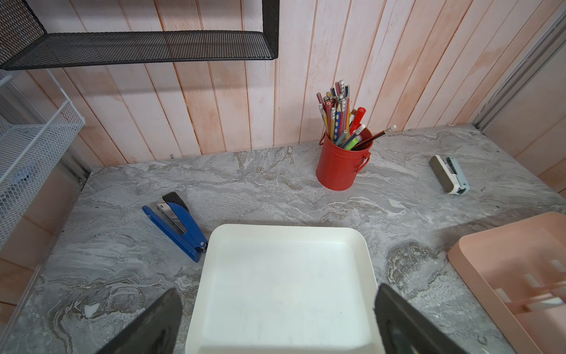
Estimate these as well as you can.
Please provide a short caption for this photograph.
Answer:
Office supplies on a marbled surface
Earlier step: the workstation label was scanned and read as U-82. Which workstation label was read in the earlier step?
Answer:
U-82
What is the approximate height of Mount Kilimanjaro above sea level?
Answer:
Mount Kilimanjaro rises approximately 5,895 metres above sea level.
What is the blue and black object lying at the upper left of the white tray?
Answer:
It is a stapler.
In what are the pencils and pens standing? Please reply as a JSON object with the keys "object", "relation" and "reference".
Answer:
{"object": "pencils and pens", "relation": "in", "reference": "red bucket"}
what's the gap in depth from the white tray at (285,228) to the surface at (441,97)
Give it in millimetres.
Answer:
About 205 millimetres further away.
